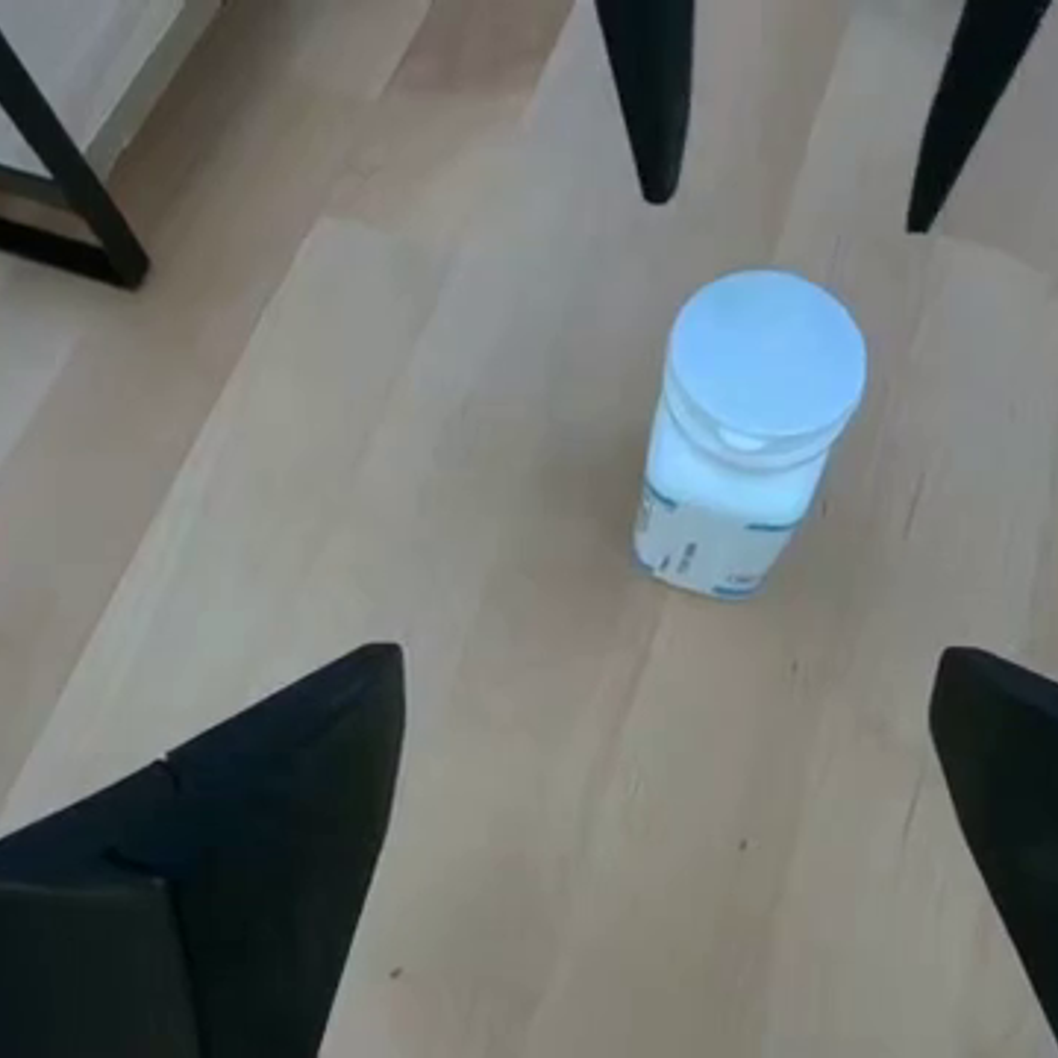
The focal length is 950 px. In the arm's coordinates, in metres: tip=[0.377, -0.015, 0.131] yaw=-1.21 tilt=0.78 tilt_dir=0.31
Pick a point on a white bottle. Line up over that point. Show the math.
White bottle: pixel (765, 357)
Where the gripper would land: (597, 848)
Error right in the picture ≈ 0.028 m
Error up in the picture ≈ 0.082 m
Picture right, in the arm's axes = (cos(yaw), sin(yaw)) = (cos(-1.21), sin(-1.21)) = (0.353, -0.936)
Picture up, in the arm's axes = (-sin(yaw), cos(yaw)) = (0.936, 0.353)
Move = error right × picture right + error up × picture up = 0.028 × (0.353, -0.936) + 0.082 × (0.936, 0.353) = (0.087, 0.003) m
Goal = tip + move = (0.377, -0.015) + (0.087, 0.003) = (0.464, -0.012) m
Distance to move = √(0.087² + 0.003²) = 0.087 m
Already lined up (within 0.02 m)? 0.087 ≥ 0.02, so no
